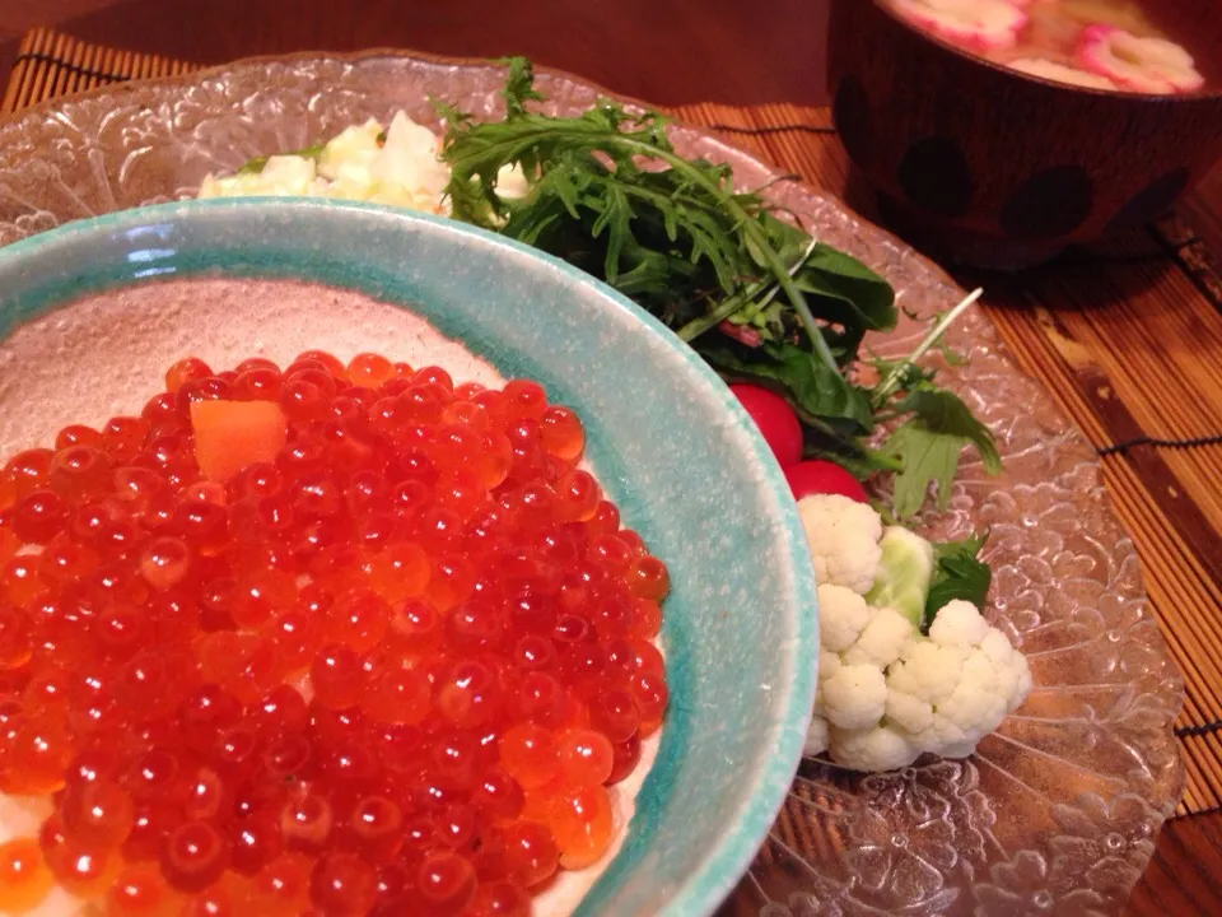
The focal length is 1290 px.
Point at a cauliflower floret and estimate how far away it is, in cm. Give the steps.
Pixel: (908, 684)
Edge pixels: (816, 689), (1030, 676)
Apparent span = sqrt((1030 - 816)**2 + (689 - 676)**2) = 214 px
Actual span ~ 3.8 cm
Depth = focal length * actual span / apparent span = 1290 * 3.8 / 214 = 22.9 cm
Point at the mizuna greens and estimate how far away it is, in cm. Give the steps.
Pixel: (717, 279)
Edge pixels: (434, 103), (996, 470)
Apparent span = sqrt((996 - 434)**2 + (470 - 103)**2) = 671 px
Actual span ~ 13.8 cm
Depth = focal length * actual span / apparent span = 1290 * 13.8 / 671 = 26.5 cm
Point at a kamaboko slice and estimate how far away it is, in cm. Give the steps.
Pixel: (1138, 60)
Edge pixels: (1078, 42), (1204, 82)
Apparent span = sqrt((1204 - 1078)**2 + (82 - 42)**2) = 132 px
Actual span ~ 3.3 cm
Depth = focal length * actual span / apparent span = 1290 * 3.3 / 132 = 32.2 cm
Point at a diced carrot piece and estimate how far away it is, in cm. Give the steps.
Pixel: (236, 436)
Edge pixels: (195, 446), (285, 422)
Apparent span = sqrt((285 - 195)**2 + (446 - 422)**2) = 93 px
Actual span ~ 1.5 cm
Depth = focal length * actual span / apparent span = 1290 * 1.5 / 93 = 20.8 cm
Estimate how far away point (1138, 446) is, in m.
0.299
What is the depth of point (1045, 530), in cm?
27.1
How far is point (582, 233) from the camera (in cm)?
26.5
